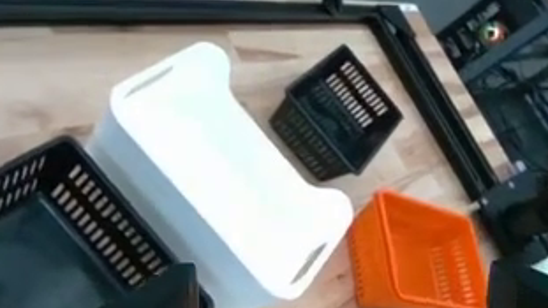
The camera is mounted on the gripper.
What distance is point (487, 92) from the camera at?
Depth: 287.6 cm.
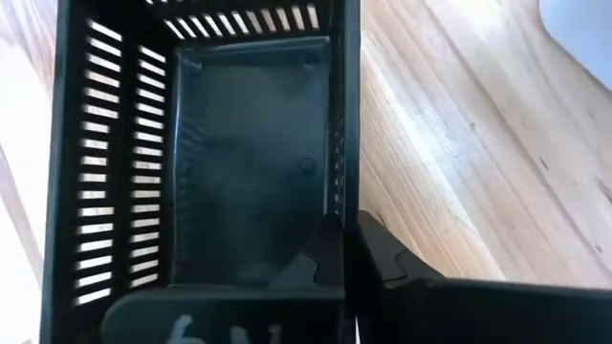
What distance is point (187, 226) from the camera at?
Depth: 16.6 cm.
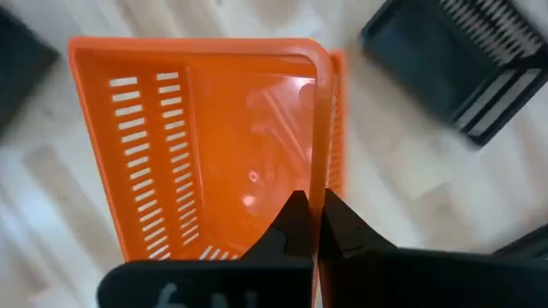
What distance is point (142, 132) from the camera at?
Depth: 14.8 cm.
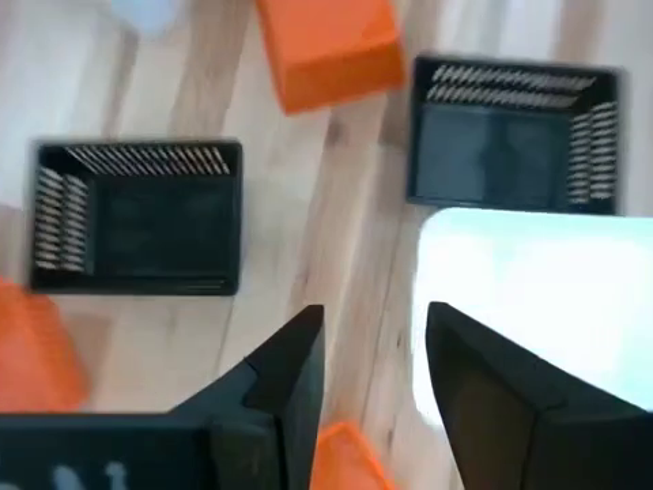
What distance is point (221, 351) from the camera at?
Depth: 36.5 cm.
